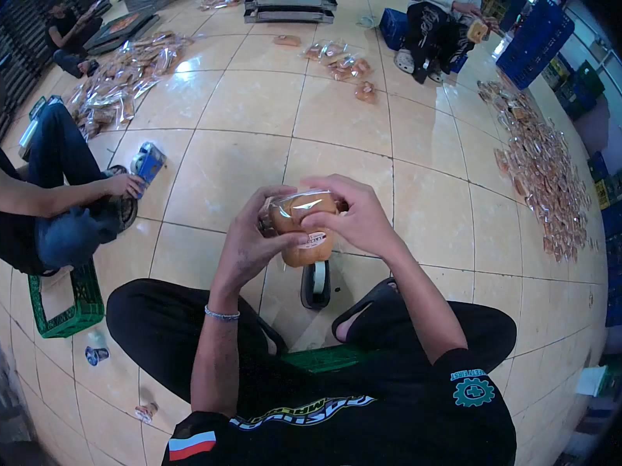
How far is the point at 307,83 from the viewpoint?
0.922 meters

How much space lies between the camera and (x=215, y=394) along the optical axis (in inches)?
10.13

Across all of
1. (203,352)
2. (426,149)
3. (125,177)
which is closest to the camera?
(203,352)

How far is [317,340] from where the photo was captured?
679 mm

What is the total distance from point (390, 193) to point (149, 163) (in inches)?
34.85

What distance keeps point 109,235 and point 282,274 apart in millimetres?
567

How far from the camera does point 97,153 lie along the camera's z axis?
71.8cm

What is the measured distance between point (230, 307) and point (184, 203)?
1.915ft

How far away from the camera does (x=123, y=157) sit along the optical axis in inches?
29.46

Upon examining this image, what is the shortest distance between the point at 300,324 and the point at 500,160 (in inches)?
52.33

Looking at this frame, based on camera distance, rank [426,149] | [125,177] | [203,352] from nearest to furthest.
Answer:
[203,352]
[125,177]
[426,149]

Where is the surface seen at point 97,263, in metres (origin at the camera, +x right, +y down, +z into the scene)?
(-0.818, 0.123, 0.639)

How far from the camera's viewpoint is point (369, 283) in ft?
2.432

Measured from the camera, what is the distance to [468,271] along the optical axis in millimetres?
808

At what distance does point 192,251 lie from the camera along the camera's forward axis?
2.247 feet

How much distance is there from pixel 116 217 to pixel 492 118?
2.072 meters

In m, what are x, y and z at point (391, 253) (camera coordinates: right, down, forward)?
(0.112, 0.029, 0.316)

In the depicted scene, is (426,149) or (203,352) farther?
(426,149)

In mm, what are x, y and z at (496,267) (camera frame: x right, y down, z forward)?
(839, 158, 823)

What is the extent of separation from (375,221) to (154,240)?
731mm

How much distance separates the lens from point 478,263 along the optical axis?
0.822 m

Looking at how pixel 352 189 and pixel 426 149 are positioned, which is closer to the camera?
pixel 352 189

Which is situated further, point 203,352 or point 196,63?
point 196,63
